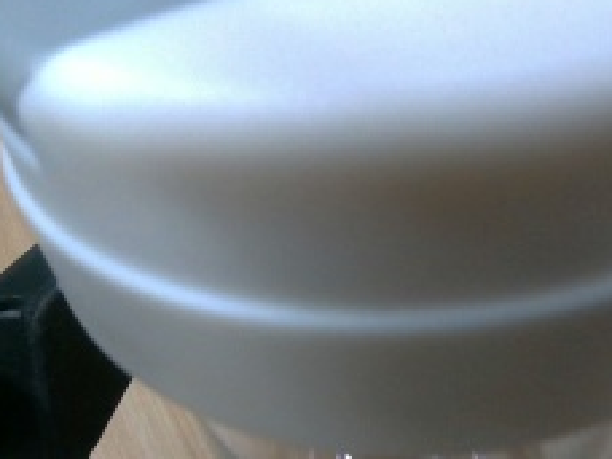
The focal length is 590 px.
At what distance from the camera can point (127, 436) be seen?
14.6 cm

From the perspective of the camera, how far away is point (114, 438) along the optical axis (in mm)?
145

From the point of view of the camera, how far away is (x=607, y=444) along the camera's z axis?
0.408ft

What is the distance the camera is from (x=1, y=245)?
0.204 meters

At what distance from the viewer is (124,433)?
0.479 feet

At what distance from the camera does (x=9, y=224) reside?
212 millimetres
